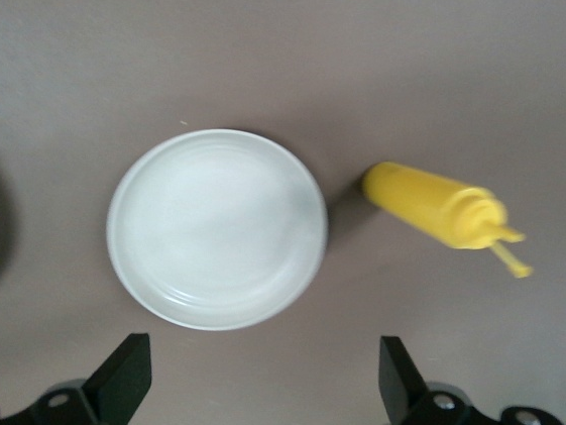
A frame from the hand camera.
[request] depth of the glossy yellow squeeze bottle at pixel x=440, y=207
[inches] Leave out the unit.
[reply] 11.3
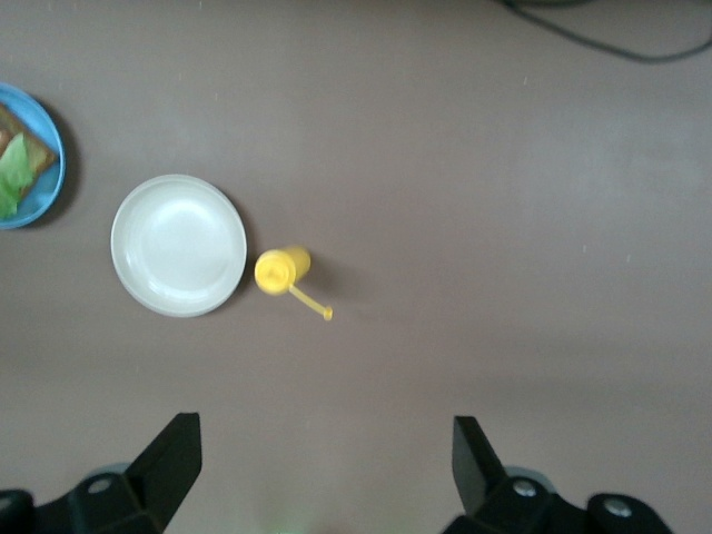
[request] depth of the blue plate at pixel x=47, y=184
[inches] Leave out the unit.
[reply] 24.6
